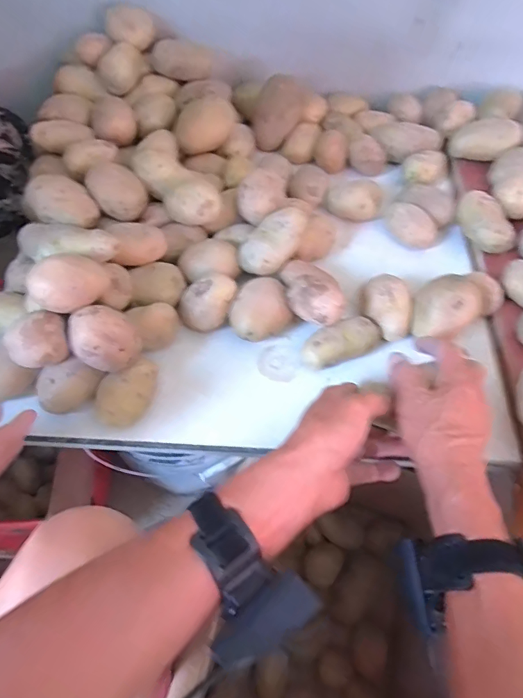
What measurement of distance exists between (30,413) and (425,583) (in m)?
0.336

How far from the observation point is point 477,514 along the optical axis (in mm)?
322

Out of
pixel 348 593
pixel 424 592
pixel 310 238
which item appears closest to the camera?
pixel 424 592

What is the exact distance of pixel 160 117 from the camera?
2.089ft

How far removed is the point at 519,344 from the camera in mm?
534

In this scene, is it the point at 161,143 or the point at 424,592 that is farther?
the point at 161,143

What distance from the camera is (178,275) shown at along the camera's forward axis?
1.726 feet

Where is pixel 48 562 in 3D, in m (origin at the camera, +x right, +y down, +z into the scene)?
(-0.150, 0.150, 0.316)

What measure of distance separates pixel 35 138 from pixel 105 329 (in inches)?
12.84

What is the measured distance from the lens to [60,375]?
45.2 cm

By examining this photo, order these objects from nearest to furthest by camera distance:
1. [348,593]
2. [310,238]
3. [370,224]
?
[310,238] → [370,224] → [348,593]

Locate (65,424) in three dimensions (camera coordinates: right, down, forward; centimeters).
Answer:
(-20.4, 7.9, 47.1)

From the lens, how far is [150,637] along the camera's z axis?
26.4 centimetres

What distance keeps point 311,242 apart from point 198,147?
0.709ft

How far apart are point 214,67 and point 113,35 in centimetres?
14.1

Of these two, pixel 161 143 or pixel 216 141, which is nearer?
pixel 161 143

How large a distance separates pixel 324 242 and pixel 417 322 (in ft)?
0.497

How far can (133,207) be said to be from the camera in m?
0.548

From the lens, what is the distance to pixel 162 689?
0.585m

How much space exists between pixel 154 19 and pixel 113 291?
42.0cm

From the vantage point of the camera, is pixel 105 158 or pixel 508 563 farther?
pixel 105 158

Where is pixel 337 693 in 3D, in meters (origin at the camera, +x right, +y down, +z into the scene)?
(0.112, 0.505, 0.664)

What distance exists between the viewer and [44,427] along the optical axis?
46.0 centimetres
